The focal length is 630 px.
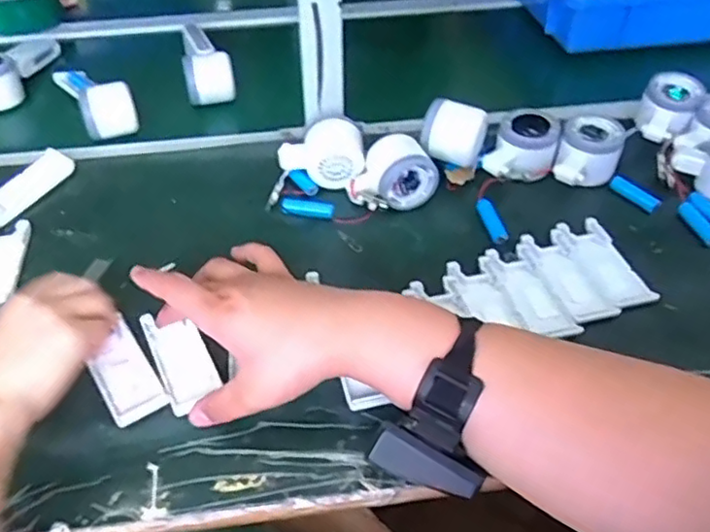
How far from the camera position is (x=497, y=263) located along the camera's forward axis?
555mm

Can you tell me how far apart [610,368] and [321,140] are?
1.140 ft

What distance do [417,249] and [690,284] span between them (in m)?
0.235

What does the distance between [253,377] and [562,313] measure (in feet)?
0.848

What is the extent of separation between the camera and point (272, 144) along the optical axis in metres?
0.671

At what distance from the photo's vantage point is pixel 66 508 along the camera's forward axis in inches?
16.08

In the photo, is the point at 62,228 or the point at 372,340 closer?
the point at 372,340

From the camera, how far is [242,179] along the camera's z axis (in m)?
0.634

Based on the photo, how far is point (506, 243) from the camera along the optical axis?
0.584m

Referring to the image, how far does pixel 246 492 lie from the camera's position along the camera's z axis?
16.36 inches

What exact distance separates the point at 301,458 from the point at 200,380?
0.340 feet

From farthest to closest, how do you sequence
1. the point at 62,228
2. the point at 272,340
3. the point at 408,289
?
the point at 62,228
the point at 408,289
the point at 272,340

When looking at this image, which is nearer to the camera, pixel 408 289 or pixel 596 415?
pixel 596 415

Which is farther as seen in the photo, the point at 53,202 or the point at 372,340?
the point at 53,202

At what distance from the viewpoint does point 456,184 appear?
0.632 metres

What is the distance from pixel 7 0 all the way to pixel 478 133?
69.9 centimetres

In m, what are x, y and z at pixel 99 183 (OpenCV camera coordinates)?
(-0.259, -0.083, 0.634)

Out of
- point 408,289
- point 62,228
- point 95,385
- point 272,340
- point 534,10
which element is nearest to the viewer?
point 272,340

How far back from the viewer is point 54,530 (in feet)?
1.316

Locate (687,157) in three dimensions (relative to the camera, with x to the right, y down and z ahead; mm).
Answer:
(327, -107, 630)

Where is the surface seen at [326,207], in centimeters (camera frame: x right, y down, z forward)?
(-2.7, -5.6, 60.5)

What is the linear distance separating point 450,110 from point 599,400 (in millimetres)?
345

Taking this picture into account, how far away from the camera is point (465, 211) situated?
627 millimetres
